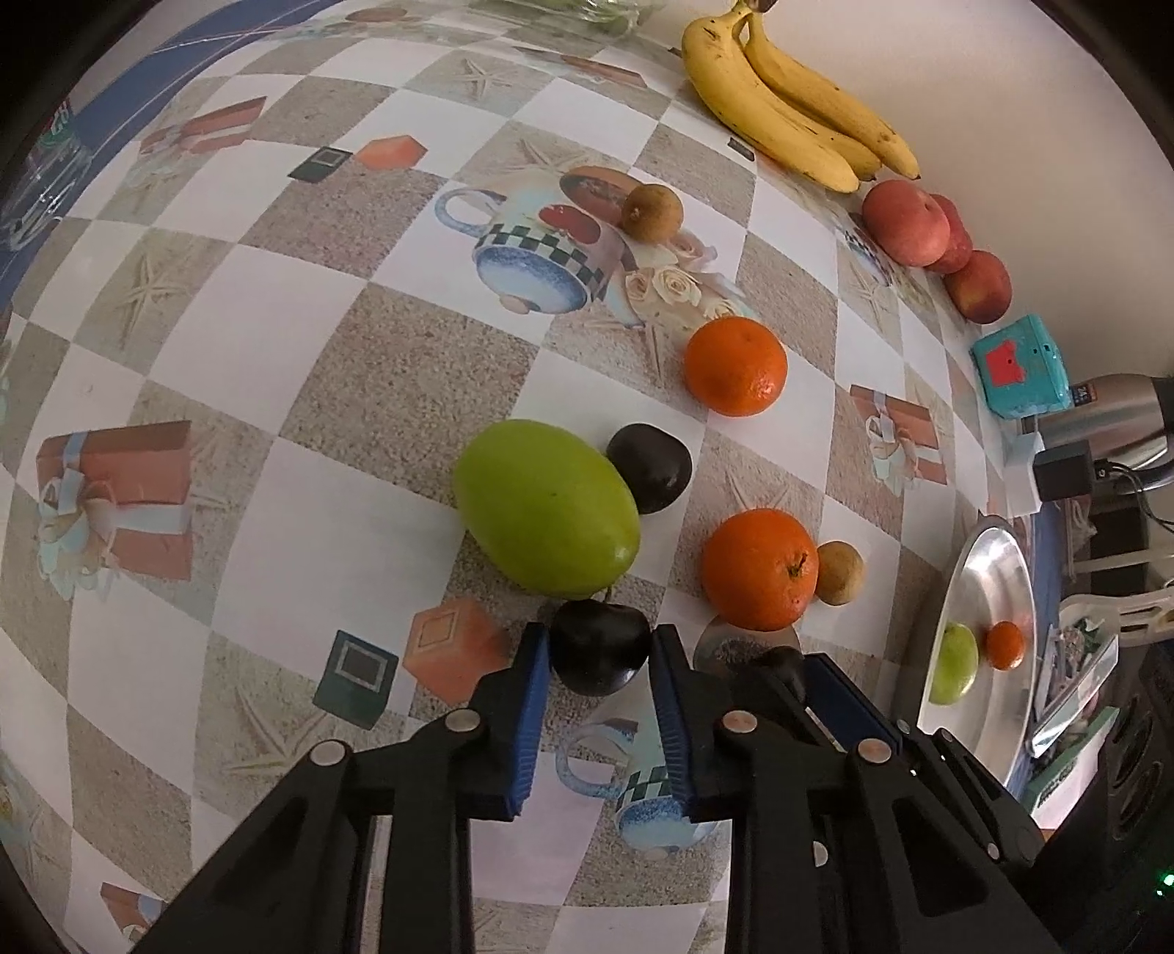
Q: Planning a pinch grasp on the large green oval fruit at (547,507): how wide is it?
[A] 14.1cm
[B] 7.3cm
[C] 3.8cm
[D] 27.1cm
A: C
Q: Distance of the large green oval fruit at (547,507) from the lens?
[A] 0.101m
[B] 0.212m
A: A
